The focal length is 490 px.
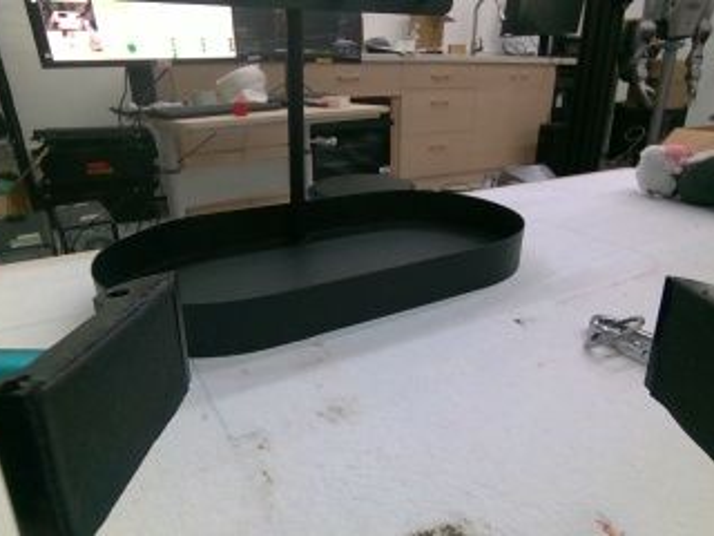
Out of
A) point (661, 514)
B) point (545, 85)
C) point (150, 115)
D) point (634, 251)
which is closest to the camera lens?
point (661, 514)

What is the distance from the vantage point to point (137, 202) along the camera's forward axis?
2616mm

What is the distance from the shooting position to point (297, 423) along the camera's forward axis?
19.8 cm

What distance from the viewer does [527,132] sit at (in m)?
3.425

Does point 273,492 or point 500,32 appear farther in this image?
point 500,32

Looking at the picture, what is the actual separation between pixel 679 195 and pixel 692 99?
3.654m

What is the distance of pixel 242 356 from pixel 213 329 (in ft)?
0.065

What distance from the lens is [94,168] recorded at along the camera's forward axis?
2.468m

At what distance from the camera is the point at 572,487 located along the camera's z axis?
0.164 meters

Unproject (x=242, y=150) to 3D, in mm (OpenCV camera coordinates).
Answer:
(-496, -507, 2106)

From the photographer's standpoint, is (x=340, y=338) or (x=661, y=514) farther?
(x=340, y=338)

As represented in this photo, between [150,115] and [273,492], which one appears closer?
[273,492]

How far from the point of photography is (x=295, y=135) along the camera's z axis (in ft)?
1.184

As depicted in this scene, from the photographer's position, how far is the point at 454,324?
0.890 feet

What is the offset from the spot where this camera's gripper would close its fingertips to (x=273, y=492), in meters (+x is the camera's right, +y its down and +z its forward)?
(-0.041, 0.069, 0.053)

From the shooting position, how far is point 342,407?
0.207m

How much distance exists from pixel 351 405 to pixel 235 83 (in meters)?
1.753

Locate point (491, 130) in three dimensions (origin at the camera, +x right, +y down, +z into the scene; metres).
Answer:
(0.920, -0.936, 3.277)

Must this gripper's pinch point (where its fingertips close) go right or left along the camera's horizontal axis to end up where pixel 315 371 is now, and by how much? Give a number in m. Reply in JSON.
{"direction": "left", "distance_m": 0.032}

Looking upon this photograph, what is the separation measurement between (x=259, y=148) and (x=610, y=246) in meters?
1.958

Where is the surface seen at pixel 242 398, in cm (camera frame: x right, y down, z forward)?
(-5.0, 5.7, 21.3)

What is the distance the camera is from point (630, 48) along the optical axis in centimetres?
322.2

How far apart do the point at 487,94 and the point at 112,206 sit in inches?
93.09

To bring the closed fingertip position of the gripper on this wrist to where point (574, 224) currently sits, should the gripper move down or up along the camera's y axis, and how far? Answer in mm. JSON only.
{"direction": "up", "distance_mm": 47}

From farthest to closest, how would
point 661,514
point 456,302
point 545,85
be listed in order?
1. point 545,85
2. point 456,302
3. point 661,514

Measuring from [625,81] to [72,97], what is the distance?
3.551m

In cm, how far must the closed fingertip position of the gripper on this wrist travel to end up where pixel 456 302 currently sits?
19.0
